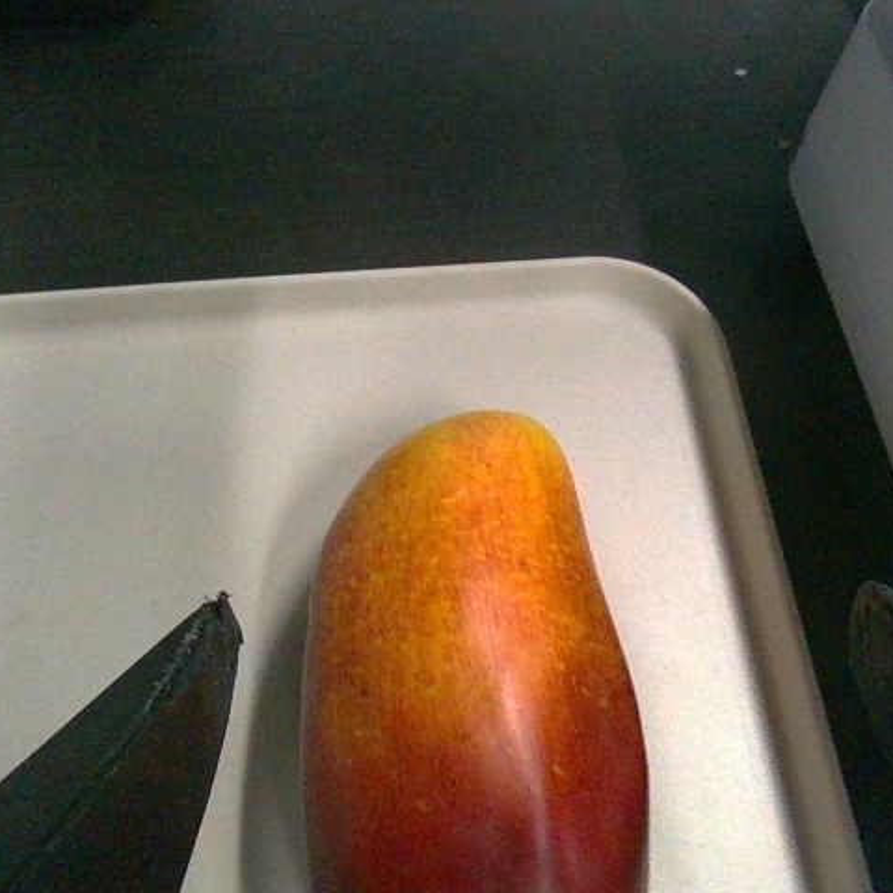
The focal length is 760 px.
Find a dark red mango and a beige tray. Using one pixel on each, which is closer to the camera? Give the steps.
Dark red mango: pixel (475, 670), depth ≈ 11.2 cm
Beige tray: pixel (47, 484), depth ≈ 19.5 cm
Comparison: 11.2 < 19.5
Closer to the camera: dark red mango
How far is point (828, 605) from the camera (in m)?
0.179
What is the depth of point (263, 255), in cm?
23.3
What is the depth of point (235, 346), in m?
0.212
